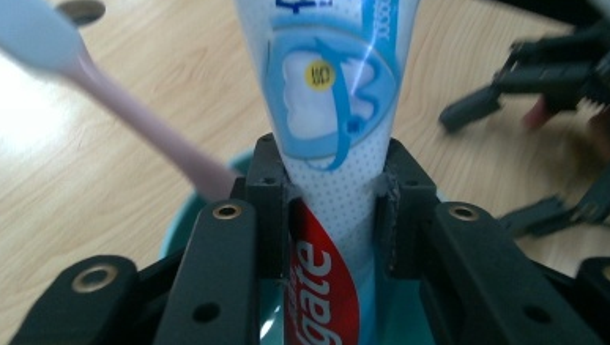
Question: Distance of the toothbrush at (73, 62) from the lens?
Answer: 7.4 cm

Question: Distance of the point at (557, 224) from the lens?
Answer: 18.7 cm

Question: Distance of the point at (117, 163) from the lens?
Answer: 22.5 cm

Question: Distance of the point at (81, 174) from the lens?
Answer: 21.9 cm

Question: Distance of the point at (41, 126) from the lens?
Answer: 23.8 cm

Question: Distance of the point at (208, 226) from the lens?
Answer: 6.9 cm

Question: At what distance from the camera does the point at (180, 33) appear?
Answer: 30.2 cm

